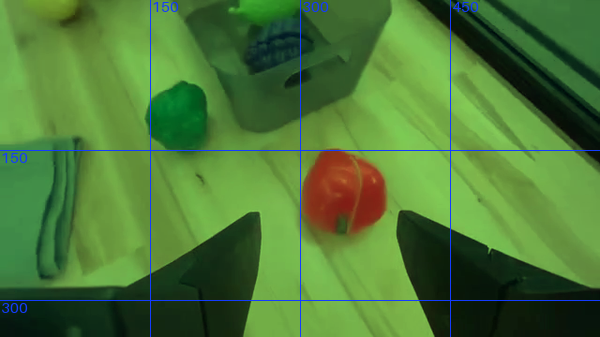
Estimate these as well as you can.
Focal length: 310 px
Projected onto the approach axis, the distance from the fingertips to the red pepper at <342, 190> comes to 3.2 in.
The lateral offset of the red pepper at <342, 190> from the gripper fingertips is 0.6 in right.
